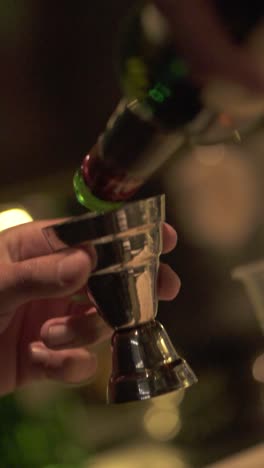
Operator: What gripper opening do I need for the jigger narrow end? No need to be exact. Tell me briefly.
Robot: My estimate is 3cm.
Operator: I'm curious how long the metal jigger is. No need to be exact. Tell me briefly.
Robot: I make the metal jigger about 8cm.
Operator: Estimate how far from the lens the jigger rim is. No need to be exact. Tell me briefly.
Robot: The depth is 39cm.
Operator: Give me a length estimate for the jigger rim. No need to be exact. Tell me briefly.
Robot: I'd say 5cm.
